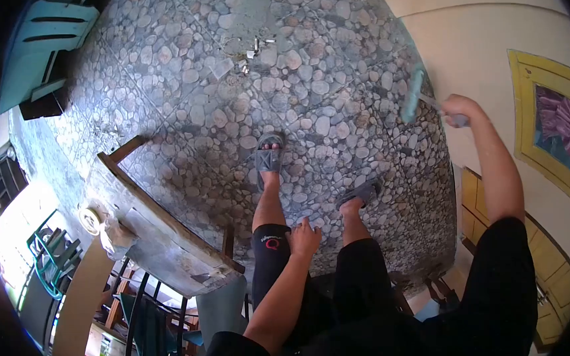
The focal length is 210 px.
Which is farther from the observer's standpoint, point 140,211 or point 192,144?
point 192,144

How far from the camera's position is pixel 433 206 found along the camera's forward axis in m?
1.37

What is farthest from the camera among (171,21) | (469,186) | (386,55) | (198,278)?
(469,186)

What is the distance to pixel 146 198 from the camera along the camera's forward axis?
63.5 centimetres

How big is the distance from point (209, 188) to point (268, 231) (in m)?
0.56

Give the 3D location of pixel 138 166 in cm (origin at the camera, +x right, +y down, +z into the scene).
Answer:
(-80.2, -5.2, 90.5)

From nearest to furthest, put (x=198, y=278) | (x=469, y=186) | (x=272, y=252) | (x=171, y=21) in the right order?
(x=272, y=252) → (x=171, y=21) → (x=198, y=278) → (x=469, y=186)

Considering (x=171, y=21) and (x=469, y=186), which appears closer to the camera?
(x=171, y=21)

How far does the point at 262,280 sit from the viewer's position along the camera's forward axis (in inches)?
18.81

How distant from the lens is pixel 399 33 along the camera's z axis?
714 mm

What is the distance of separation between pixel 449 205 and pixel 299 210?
4.768 feet

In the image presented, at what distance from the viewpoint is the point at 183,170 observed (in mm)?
947

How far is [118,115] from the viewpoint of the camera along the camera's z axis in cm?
75.2

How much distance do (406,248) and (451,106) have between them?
1712mm

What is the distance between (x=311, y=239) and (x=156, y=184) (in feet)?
2.92

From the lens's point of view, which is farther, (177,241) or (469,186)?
(469,186)

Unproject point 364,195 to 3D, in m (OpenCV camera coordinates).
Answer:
(0.440, 0.099, 1.071)

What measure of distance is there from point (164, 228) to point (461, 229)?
267.5 centimetres

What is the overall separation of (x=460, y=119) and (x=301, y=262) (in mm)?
497

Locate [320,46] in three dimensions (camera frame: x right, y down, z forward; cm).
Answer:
(14.7, -56.2, 73.6)

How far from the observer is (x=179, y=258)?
2.600ft

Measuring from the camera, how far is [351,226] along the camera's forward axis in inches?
36.59

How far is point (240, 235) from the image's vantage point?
46.56 inches
